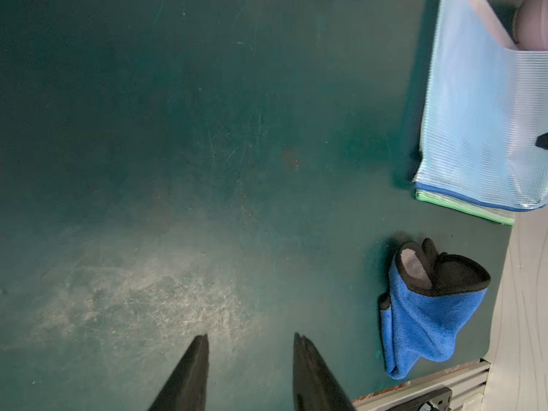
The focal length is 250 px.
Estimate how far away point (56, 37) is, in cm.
13.8
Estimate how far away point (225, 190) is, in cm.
19.8
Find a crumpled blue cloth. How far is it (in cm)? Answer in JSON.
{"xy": [427, 316], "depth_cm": 28.7}
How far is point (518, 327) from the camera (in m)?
0.526
